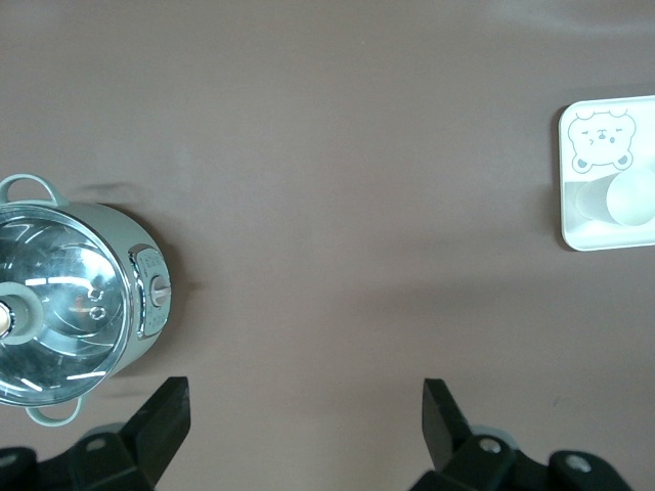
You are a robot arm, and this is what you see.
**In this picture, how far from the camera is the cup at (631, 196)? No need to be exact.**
Looks like 20 inches.

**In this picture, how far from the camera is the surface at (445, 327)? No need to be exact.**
Looks like 24 inches.

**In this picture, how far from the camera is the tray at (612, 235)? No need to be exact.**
Looks like 24 inches.

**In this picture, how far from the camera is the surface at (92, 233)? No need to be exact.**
Looks like 18 inches.

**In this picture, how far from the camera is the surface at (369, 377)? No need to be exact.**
Looks like 24 inches.

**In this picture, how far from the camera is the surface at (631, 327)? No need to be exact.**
Looks like 24 inches.

